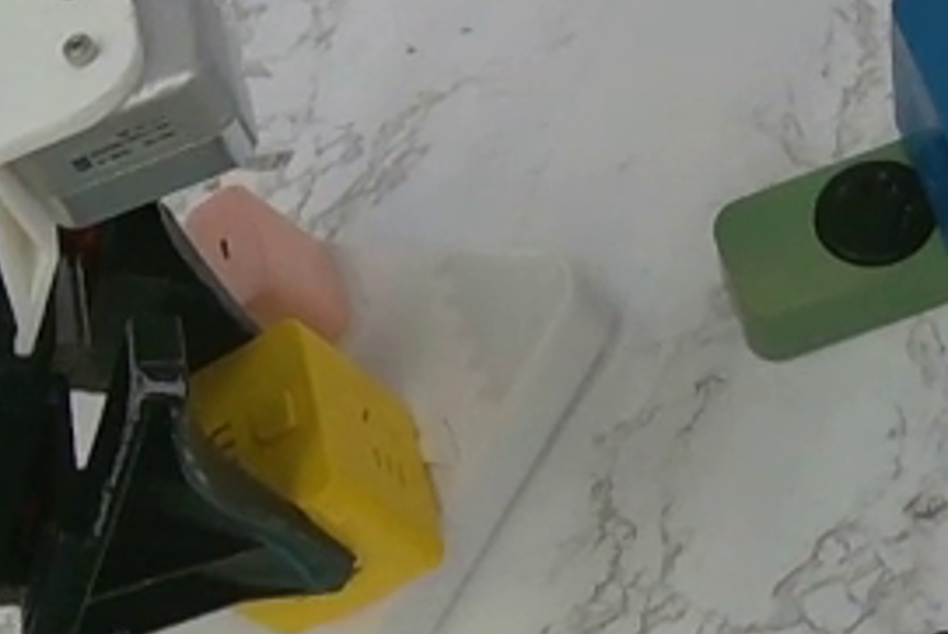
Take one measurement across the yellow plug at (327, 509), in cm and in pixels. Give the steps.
Physical size ≈ 8.3 cm
Opposite edges: (280, 322), (353, 611)
Size in pixels = √((353 − 280)² + (611 − 322)²) = 298 px
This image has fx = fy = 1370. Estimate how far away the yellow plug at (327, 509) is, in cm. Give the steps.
Distance = focal length × physical size / size in pixels = 1370 × 8.3 / 298 = 38.2 cm
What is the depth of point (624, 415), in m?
0.447
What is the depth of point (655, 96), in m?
0.488
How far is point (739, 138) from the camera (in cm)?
47.3
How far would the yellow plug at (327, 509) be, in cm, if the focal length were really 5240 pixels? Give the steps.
Distance = focal length × physical size / size in pixels = 5240 × 8.3 / 298 = 145.9 cm
